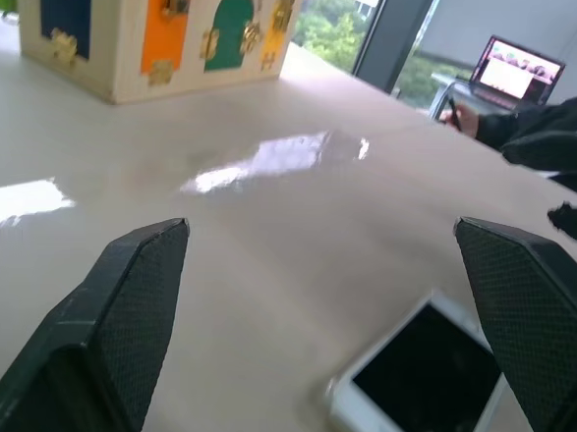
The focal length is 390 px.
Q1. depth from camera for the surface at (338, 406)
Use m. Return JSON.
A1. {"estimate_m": 0.158}

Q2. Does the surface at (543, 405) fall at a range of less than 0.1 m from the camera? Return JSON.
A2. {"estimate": true}

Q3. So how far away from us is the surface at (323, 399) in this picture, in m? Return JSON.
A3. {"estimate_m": 0.160}

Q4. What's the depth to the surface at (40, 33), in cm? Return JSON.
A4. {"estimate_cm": 32.2}

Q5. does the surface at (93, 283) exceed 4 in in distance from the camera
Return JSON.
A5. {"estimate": false}

